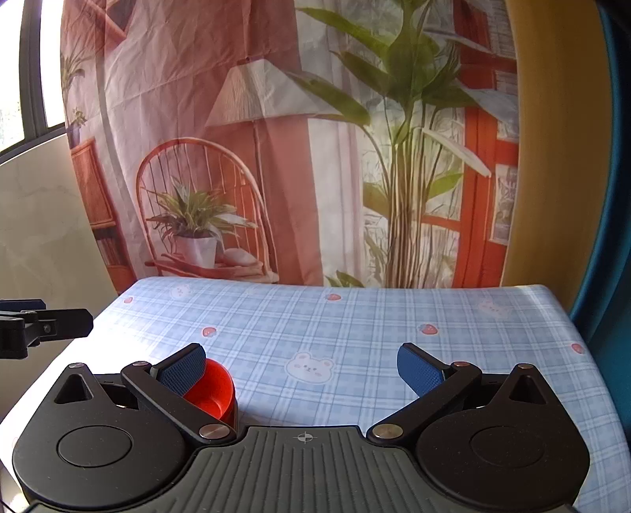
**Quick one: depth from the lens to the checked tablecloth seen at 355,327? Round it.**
around 46 centimeters

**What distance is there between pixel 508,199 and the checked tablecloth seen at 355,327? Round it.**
around 37 centimeters

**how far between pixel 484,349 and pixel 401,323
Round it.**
around 14 centimeters

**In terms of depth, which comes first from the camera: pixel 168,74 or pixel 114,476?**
pixel 114,476

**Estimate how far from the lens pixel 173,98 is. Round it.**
around 54 centimeters

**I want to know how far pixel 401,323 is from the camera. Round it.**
around 45 centimeters

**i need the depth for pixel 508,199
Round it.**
around 43 centimeters

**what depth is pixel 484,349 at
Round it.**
around 37 centimeters

